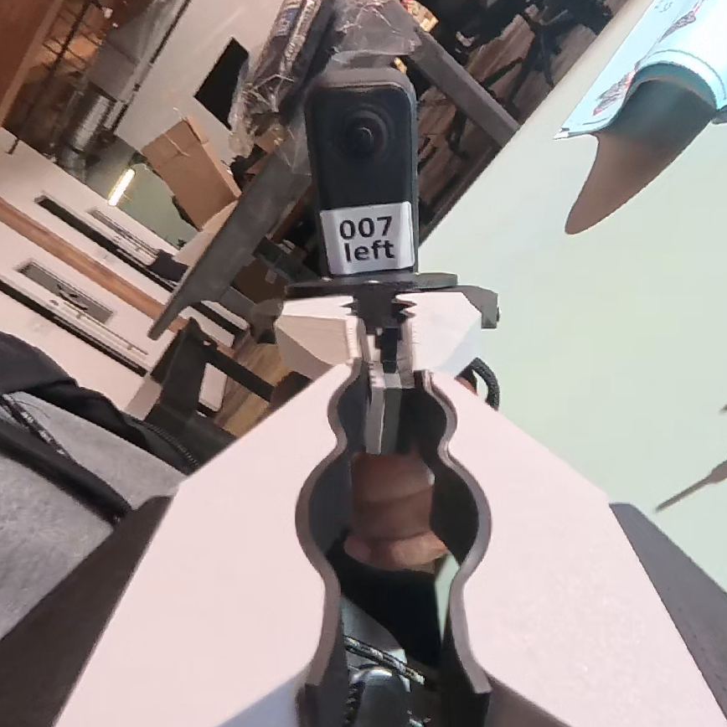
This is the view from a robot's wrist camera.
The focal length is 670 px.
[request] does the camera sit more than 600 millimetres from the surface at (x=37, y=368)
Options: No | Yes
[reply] No
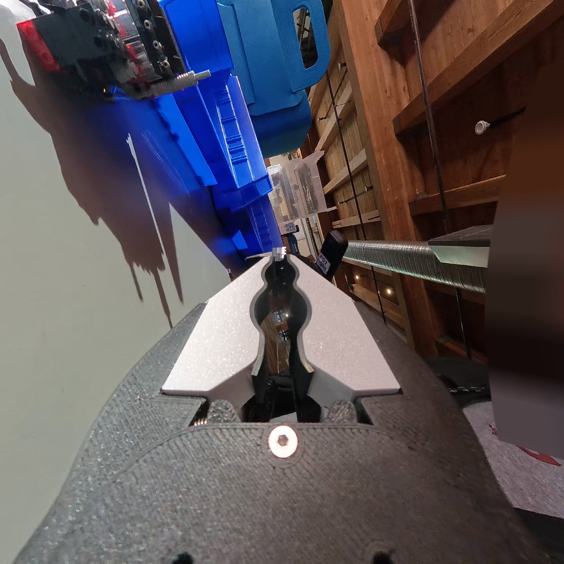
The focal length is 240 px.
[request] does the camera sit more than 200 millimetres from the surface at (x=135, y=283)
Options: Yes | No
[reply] No
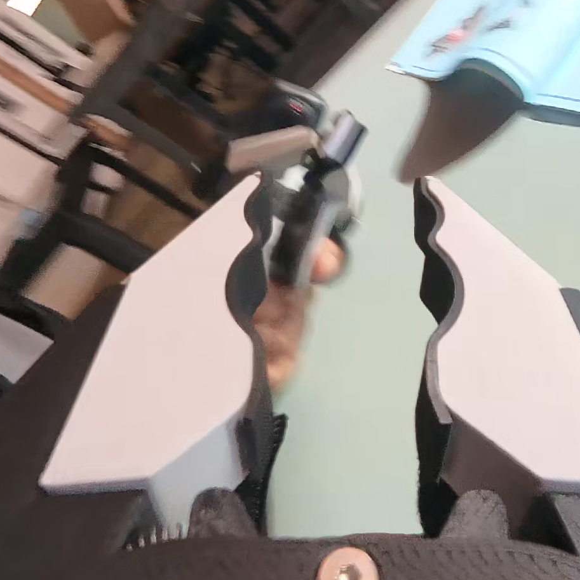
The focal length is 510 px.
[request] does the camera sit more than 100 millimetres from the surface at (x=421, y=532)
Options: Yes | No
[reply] Yes
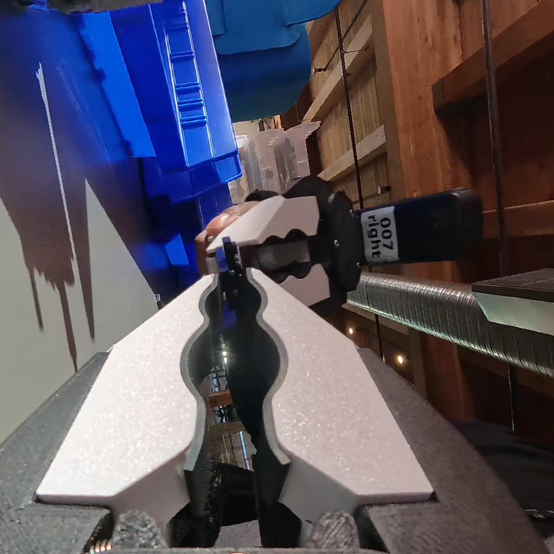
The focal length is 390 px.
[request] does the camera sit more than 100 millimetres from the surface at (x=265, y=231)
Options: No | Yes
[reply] Yes
